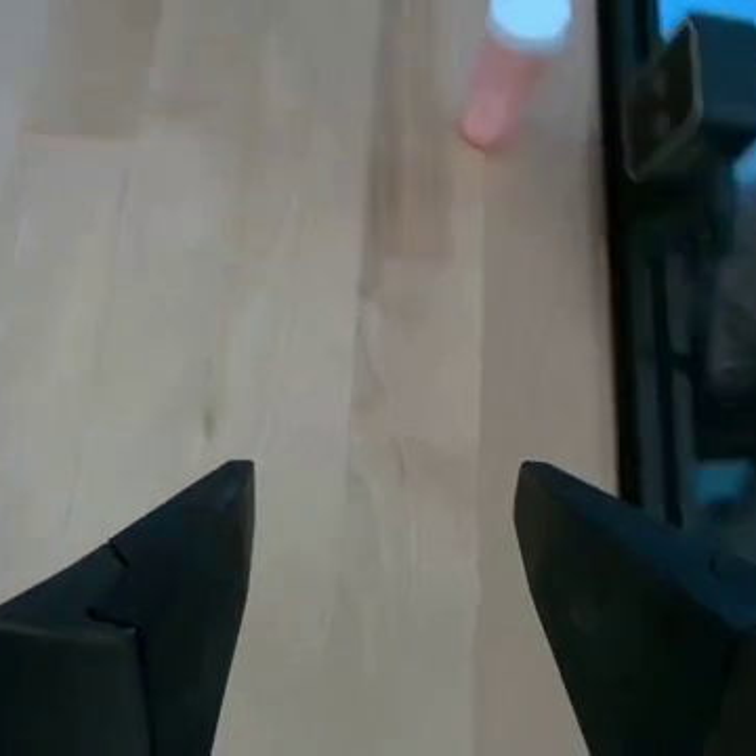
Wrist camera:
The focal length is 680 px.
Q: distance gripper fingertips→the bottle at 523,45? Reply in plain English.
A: Straight-line range from the fingertips to the bottle at 523,45: 0.179 m.
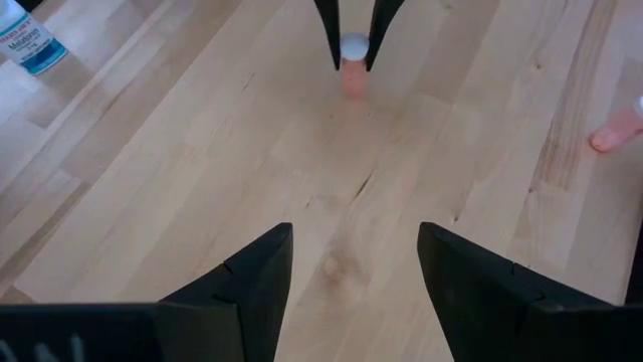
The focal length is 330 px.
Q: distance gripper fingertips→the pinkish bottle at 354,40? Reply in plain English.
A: Straight-line range from the fingertips to the pinkish bottle at 354,40: 0.224 m.
